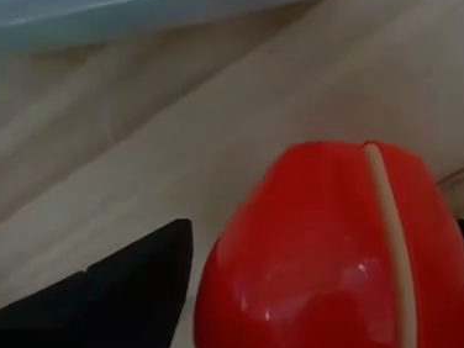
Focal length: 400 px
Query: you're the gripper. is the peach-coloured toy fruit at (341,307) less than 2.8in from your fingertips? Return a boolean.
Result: True
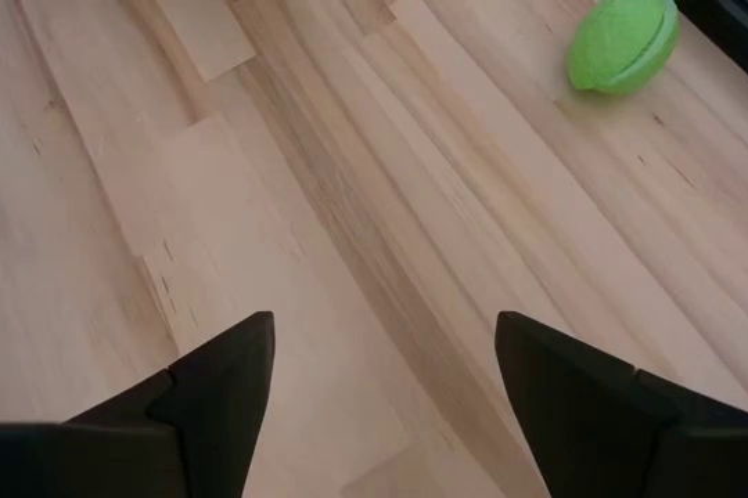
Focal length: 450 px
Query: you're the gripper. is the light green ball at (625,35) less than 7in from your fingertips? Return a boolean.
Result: False
